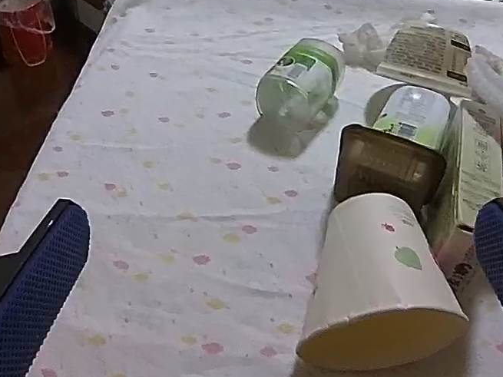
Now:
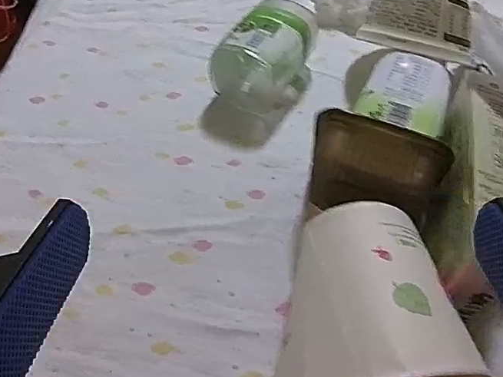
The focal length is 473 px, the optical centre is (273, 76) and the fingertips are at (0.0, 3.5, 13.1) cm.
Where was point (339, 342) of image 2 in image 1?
[354, 285]
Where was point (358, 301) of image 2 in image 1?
[368, 258]
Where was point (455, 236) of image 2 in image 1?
[445, 222]
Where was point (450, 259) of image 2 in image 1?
[440, 239]
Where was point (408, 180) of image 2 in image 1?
[409, 178]
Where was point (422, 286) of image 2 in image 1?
[416, 250]
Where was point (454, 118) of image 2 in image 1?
[450, 136]
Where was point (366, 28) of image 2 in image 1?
[384, 66]
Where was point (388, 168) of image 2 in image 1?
[394, 169]
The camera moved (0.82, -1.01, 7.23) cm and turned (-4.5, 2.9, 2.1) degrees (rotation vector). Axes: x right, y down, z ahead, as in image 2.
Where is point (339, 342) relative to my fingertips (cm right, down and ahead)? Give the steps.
In image 1: (354, 285)
Lens distortion: too large to triangulate
Estimated depth: about 14.2 cm
Right of the camera: about 2.3 cm
Down from the camera: about 9.1 cm
From the fingertips = (right, down, depth) - fingertips = (2.3, 9.1, 14.2) - (0.0, 3.5, 13.1) = (2.3, 5.6, 1.1) cm
Between the fingers? no
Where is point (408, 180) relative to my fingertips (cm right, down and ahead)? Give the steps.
In image 1: (409, 178)
Lens distortion: small
Without the rotation = (409, 178) rotated by (4.5, -2.9, -2.1) degrees = (385, 134)
Disparity in y = 134 - 180 = -46 px
Pixels from centre = 134 - 76 = 58 px
Depth = (focal length * move down - pixels from centre * move ahead) / disparity = (473 * (-1.01) - 58 * 7.23) / (-46) = (-477.73 - 419.34) / (-46) = -897.07 / (-46) = 19.5 cm
Right of the camera: about 5.8 cm
Down from the camera: about 4.5 cm
From the fingertips = (right, down, depth) - fingertips = (5.8, 4.5, 19.5) - (0.0, 3.5, 13.1) = (5.8, 1.0, 6.4) cm
Between the fingers? no
